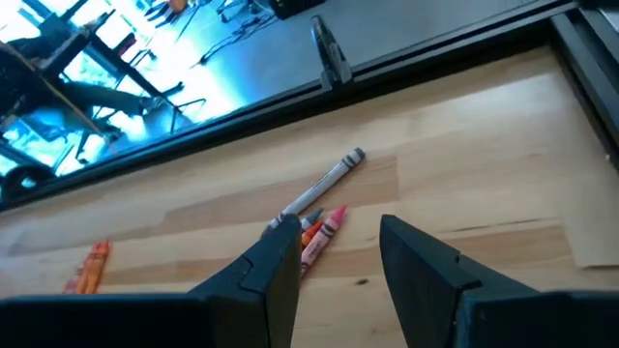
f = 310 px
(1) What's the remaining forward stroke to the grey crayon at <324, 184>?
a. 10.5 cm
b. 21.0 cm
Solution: a
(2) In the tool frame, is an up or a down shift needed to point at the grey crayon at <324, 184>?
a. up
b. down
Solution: b
